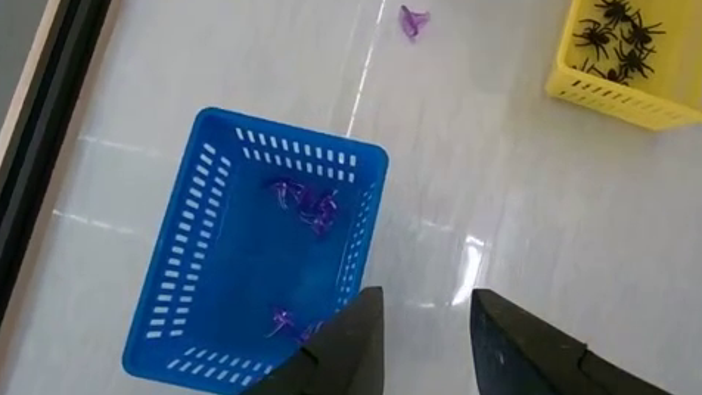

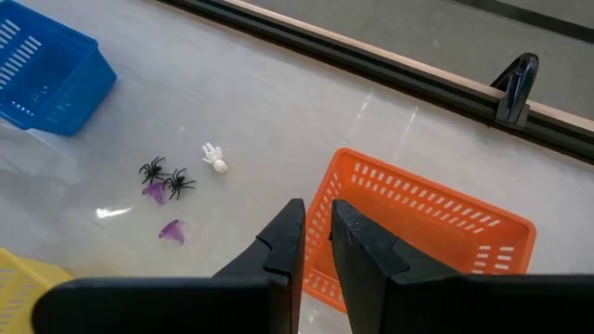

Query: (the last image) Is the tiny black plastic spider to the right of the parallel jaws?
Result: no
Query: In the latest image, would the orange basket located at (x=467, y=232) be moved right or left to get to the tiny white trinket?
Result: left
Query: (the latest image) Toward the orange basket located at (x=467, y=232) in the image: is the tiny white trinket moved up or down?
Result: down
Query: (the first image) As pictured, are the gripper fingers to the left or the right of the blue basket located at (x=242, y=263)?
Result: right
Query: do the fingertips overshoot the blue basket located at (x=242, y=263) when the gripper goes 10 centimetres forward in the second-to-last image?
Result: no
